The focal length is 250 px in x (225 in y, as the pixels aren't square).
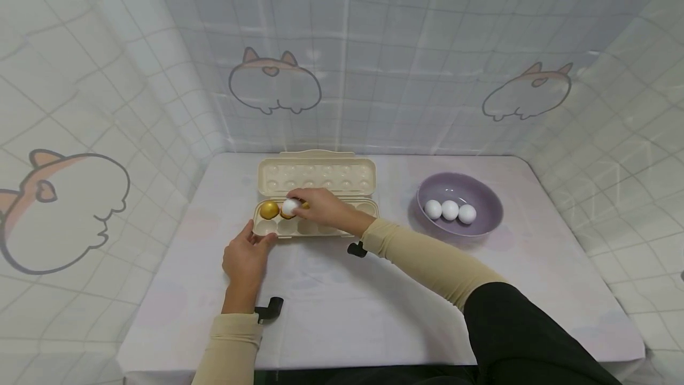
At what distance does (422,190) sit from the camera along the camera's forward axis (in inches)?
26.06

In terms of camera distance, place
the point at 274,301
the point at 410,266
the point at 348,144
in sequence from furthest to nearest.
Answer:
1. the point at 348,144
2. the point at 274,301
3. the point at 410,266

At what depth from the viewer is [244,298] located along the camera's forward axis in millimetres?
438

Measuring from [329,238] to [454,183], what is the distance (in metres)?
0.353

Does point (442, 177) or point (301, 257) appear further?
point (442, 177)

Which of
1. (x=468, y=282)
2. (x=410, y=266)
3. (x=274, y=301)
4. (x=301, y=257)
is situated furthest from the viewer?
(x=301, y=257)

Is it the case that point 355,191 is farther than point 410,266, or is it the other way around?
point 355,191

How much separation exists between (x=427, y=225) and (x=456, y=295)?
0.283m

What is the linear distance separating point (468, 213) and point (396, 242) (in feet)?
1.003

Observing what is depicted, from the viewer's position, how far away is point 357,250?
0.503m

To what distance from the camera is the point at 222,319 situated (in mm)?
417

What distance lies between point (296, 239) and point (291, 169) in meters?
0.201

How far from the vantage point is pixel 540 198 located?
710 mm

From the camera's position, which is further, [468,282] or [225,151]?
[225,151]

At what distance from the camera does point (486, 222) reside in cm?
61.5

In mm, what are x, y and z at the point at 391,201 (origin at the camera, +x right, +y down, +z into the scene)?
(111, 26, 693)

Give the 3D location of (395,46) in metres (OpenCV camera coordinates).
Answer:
(0.088, -0.325, 0.498)

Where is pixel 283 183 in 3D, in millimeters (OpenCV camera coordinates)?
(-177, -27, 650)

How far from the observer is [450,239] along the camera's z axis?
62.8 centimetres

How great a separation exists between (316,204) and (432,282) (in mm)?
247

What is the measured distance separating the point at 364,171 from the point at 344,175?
0.054 m

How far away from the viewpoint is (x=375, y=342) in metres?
0.486

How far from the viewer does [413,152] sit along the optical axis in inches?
31.08
